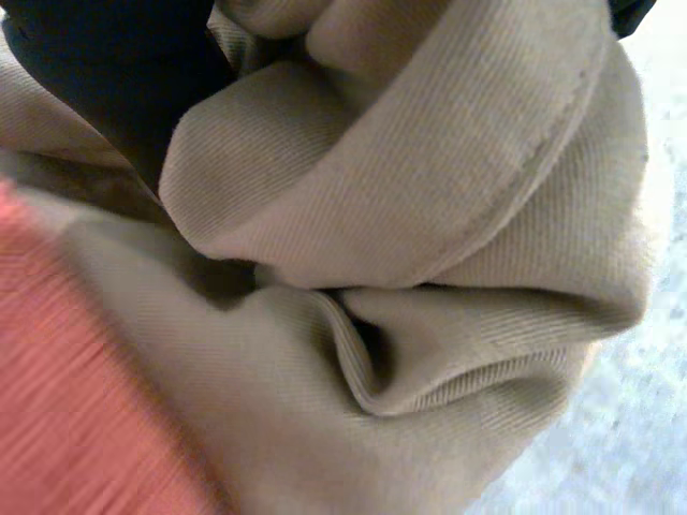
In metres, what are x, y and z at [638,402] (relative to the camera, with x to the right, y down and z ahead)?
(0.290, 0.145, 0.407)

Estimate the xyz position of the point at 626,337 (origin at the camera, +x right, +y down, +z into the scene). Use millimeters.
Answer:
(292, 85, 427)

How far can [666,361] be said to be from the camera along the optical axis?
1.364 feet

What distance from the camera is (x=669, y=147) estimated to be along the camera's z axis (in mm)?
490

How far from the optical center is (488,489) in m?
0.40

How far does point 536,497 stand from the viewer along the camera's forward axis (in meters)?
0.39

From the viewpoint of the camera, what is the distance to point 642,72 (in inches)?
20.75

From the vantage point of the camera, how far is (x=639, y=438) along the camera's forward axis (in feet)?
1.30

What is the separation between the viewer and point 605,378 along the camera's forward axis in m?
0.42

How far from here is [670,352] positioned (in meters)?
0.42

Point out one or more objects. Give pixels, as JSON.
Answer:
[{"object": "orange cloth", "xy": [76, 407]}]
